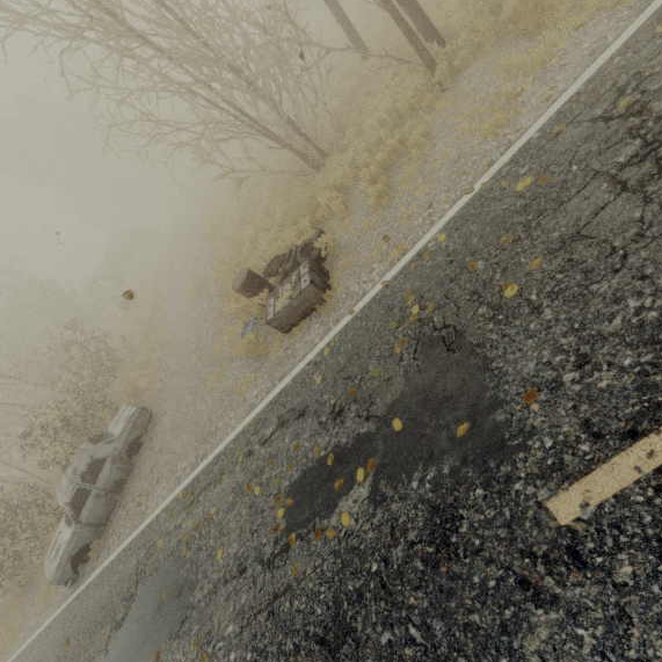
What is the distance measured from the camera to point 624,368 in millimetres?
2765

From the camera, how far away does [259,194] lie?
39.1ft

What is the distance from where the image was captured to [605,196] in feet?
11.3

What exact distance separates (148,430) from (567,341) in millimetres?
10745

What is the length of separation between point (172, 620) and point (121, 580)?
2.61 m

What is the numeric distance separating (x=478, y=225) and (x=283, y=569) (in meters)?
4.76

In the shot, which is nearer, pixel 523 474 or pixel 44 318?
pixel 523 474

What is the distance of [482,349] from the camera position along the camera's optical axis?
3734 millimetres

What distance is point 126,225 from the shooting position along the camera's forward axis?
32.4m

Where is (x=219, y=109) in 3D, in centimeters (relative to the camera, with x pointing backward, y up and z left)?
(-807, 490, 245)

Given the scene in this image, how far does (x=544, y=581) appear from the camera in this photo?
2.61 metres

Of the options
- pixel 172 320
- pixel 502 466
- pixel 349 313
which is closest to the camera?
pixel 502 466

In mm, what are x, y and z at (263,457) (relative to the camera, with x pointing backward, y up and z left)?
(-5774, -1909, 1018)

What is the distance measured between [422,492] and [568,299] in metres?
2.24

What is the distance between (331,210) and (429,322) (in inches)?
199

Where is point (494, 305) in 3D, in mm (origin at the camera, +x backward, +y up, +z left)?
(-3863, 278, -1733)

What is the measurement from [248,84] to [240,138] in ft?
4.01

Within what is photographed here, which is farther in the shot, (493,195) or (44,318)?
(44,318)

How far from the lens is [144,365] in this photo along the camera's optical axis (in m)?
14.8

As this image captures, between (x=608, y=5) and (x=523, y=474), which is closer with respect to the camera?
(x=523, y=474)

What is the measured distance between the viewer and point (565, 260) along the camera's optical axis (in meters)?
3.49

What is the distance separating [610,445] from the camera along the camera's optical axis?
104 inches

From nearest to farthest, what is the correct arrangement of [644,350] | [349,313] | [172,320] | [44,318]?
1. [644,350]
2. [349,313]
3. [172,320]
4. [44,318]
